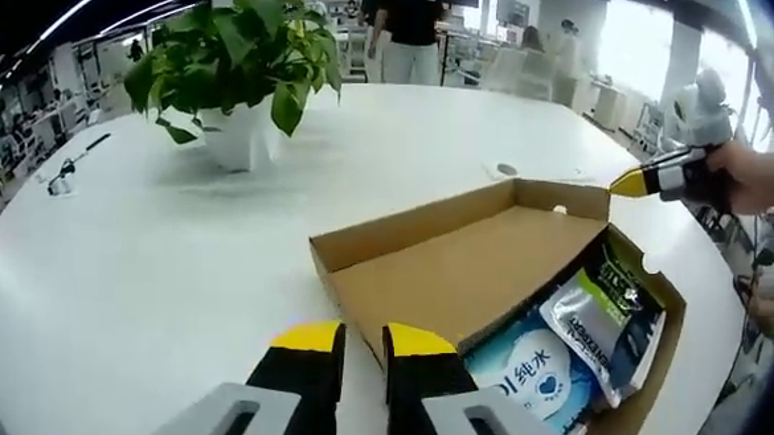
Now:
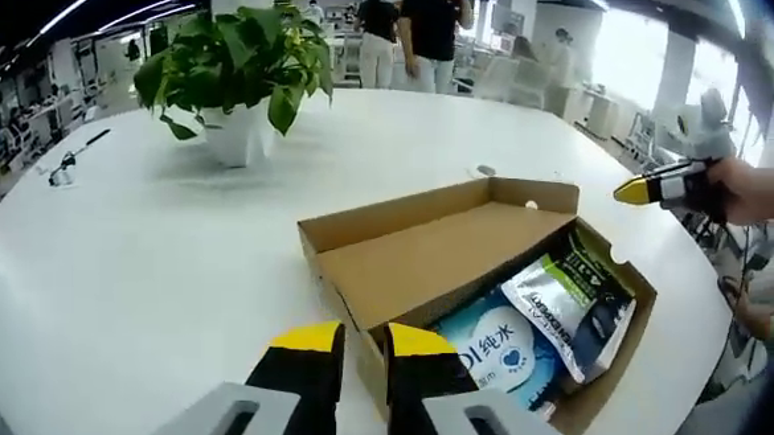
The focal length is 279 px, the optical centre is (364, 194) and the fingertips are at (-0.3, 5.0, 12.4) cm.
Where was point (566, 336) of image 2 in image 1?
[603, 358]
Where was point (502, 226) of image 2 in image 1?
[529, 235]
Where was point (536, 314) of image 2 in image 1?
[574, 337]
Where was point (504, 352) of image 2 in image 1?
[540, 379]
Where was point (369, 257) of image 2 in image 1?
[389, 273]
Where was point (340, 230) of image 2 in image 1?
[356, 245]
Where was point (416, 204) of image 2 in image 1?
[438, 212]
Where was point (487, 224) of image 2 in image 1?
[512, 231]
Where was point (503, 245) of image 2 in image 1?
[535, 258]
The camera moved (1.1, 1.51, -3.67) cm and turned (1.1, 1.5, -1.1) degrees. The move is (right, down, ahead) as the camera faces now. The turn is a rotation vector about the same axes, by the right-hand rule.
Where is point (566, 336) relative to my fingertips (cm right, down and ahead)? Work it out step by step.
Same point in image 1: (603, 358)
Lens distortion: too large to triangulate
Depth ≈ 16.6 cm
Right of the camera ≈ 17.0 cm
Down from the camera ≈ 12.0 cm
From the fingertips = (right, down, depth) − fingertips = (17.0, 12.0, 16.6) − (-0.3, 5.0, 12.4) = (17.3, 7.0, 4.2) cm
Would the fingertips close on that exact spot? no
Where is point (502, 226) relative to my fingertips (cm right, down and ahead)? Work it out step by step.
Same point in image 1: (529, 235)
Lens distortion: too large to triangulate
Depth ≈ 29.6 cm
Right of the camera ≈ 16.0 cm
Down from the camera ≈ 3.8 cm
From the fingertips = (right, down, depth) − fingertips = (16.0, 3.8, 29.6) − (-0.3, 5.0, 12.4) = (16.3, -1.2, 17.2) cm
Would the fingertips close on that exact spot? no
